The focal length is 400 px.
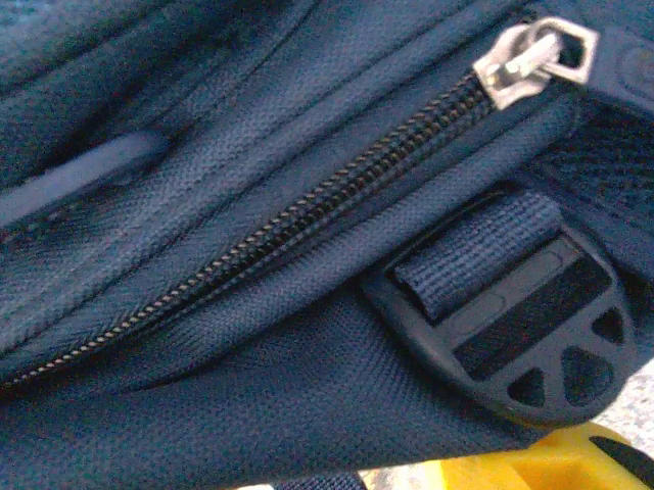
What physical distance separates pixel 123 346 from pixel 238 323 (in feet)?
0.068

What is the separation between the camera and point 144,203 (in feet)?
0.212

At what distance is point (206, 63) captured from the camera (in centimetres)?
6.8

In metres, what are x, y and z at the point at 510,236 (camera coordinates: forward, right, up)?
(0.066, 0.030, 0.002)

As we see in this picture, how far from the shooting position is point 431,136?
6.8 centimetres

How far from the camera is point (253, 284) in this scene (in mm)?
70

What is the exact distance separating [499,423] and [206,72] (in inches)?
2.92

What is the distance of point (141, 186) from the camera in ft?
0.214

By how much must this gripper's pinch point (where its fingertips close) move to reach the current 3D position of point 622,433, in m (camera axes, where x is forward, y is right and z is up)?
(0.018, 0.082, -0.018)

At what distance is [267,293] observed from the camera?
0.070 m

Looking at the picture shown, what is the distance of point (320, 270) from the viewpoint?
70mm

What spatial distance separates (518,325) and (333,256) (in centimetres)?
3.2

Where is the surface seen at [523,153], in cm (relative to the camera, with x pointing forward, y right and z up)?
(7.1, 3.5, 1.6)

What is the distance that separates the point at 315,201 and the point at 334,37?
0.089 feet

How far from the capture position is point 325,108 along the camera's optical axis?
0.065 meters

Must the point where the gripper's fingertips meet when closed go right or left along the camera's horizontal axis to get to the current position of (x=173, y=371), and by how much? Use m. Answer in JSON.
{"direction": "left", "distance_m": 0.028}

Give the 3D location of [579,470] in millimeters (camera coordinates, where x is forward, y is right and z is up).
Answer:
(57, 36, -32)

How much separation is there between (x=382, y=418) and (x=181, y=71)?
6.7 cm

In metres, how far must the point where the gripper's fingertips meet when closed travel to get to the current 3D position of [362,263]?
0.040

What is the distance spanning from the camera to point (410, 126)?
67mm

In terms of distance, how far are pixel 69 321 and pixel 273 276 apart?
1.36 inches
